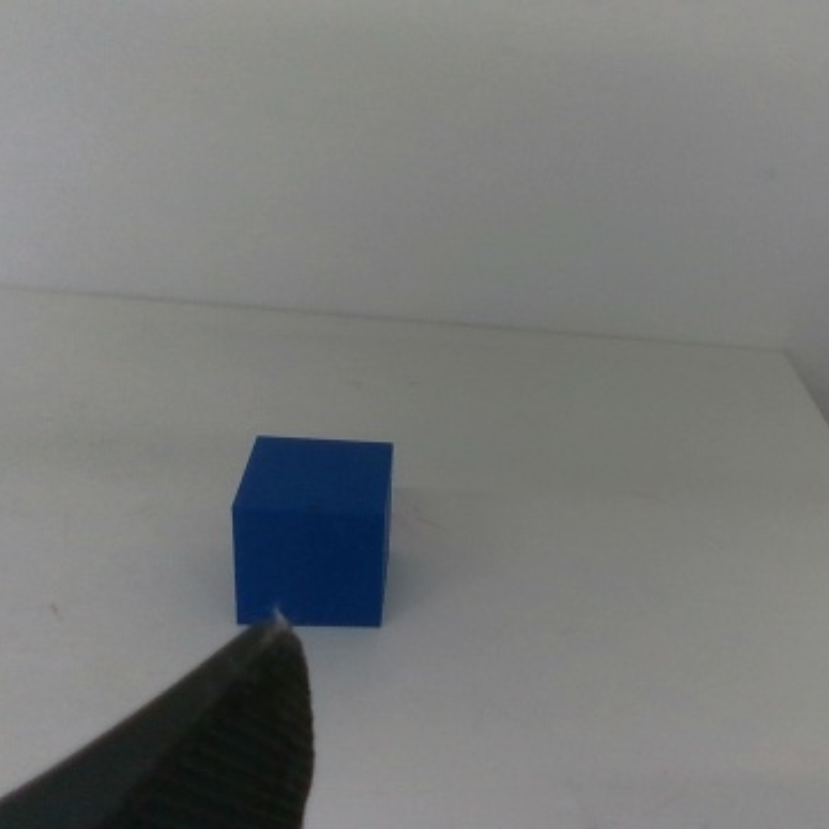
**Question:** How wide is the blue cube, for grasping purposes? Measure in centimeters. Use a full sentence.
**Answer:** The breadth of the blue cube is about 5.3 centimetres.

